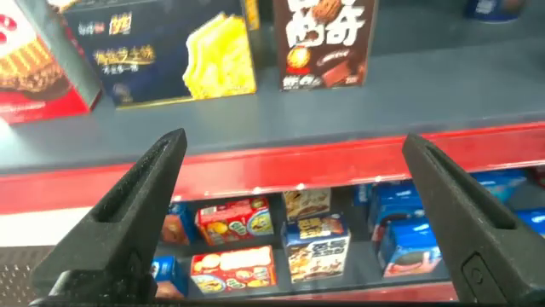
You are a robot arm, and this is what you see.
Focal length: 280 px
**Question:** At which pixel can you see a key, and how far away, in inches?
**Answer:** I don't see any key in this image.

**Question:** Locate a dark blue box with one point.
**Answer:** x=162, y=51

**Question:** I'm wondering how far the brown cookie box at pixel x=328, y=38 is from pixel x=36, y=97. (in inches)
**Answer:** The distance is about 12.5 inches.

